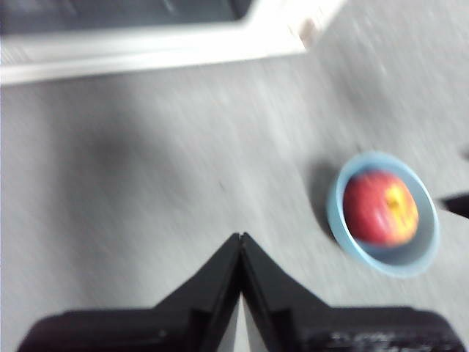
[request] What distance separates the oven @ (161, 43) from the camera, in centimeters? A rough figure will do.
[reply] About 32 cm
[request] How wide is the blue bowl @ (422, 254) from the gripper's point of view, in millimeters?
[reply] About 124 mm
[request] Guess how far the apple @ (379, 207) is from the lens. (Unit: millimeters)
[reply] About 338 mm
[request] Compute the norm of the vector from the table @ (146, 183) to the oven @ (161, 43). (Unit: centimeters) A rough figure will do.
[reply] About 14 cm
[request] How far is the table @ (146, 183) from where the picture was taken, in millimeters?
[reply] About 335 mm
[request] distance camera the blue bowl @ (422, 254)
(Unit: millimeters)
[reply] About 342 mm
